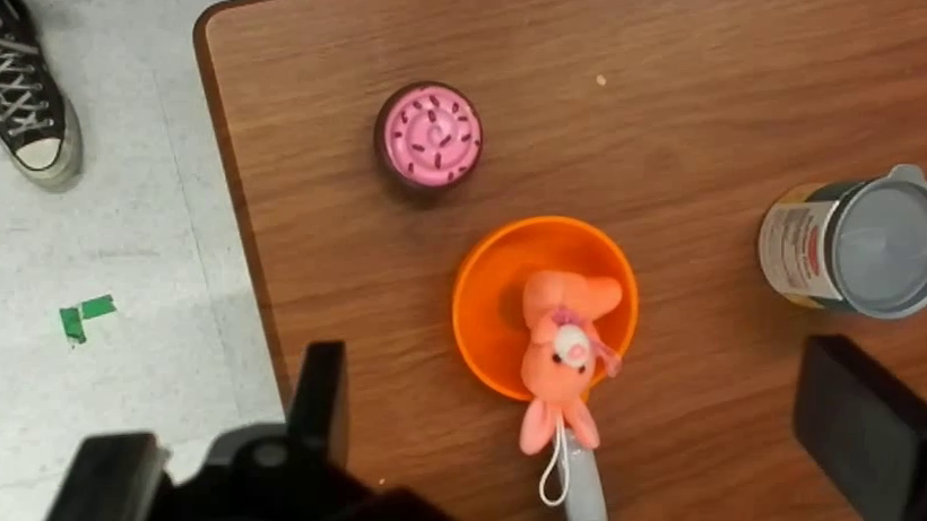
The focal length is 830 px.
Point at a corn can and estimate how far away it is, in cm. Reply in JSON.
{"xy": [893, 251], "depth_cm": 38.2}
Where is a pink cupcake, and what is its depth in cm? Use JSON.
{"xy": [431, 139], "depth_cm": 36.1}
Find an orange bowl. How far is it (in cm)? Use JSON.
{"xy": [484, 314], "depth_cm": 41.1}
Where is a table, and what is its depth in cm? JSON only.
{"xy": [676, 41], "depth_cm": 42.1}
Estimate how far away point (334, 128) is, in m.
0.404
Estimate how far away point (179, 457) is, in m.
1.148
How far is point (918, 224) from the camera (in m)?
0.383
